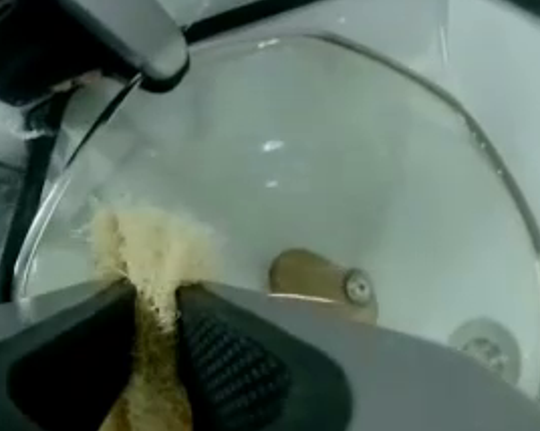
I want to know how far point (329,182) is from the camera. I need it in cm. Roughly is fine.
Answer:
23
distance camera point (387,224)
I need it in cm. Roughly is fine.
Answer:
23
I'm checking: point (160,297) further than 6 centimetres from the camera?
Answer:
Yes
Which object has the greater depth, point (279,305) or point (277,170)?
Answer:
point (277,170)
